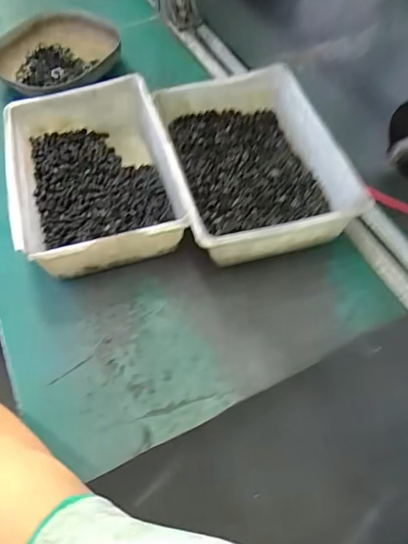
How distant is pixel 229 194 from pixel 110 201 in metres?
0.107

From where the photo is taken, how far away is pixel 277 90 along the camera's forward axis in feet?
1.461

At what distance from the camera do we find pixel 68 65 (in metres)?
0.551

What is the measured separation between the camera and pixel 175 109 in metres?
0.444

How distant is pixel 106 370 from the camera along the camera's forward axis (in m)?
0.336

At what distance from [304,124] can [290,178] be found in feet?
0.184

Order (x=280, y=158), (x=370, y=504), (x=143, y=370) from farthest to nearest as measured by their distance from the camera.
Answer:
(x=280, y=158) > (x=143, y=370) > (x=370, y=504)

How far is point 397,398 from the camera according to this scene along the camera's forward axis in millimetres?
303

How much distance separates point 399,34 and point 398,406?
0.486 m

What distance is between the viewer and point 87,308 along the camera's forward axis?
36.5 centimetres

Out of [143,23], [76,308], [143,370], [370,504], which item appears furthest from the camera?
[143,23]

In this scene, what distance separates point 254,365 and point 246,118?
0.261 m

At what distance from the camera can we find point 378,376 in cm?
31.0

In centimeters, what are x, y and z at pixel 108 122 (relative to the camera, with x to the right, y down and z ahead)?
(-10.0, -15.7, 46.2)

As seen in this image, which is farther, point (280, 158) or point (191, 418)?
point (280, 158)

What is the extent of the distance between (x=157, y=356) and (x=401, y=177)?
0.289 metres

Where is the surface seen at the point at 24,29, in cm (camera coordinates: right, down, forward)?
(-22.6, -30.5, 55.7)

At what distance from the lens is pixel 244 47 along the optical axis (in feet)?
2.561

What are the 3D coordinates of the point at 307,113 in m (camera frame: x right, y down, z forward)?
(0.097, -0.147, 0.410)

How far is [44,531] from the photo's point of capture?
193mm

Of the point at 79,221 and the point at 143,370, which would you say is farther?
the point at 79,221

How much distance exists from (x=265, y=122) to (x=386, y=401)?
0.298 meters

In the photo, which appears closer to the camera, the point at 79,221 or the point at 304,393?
the point at 304,393
